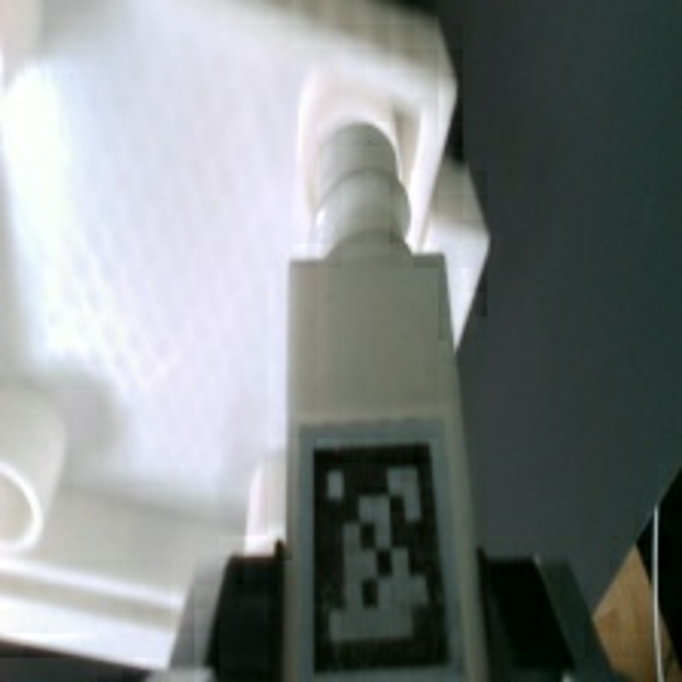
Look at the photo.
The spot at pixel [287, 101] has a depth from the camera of 16 centimetres.
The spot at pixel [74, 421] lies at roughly 21 centimetres from the camera.
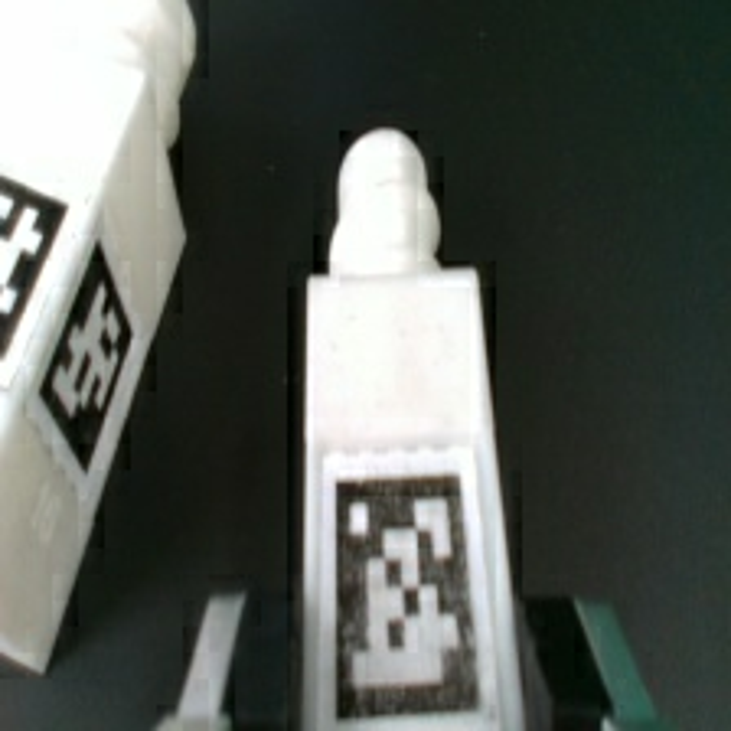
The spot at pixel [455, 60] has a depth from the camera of 15 centimetres.
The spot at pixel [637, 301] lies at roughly 13 centimetres from the camera.
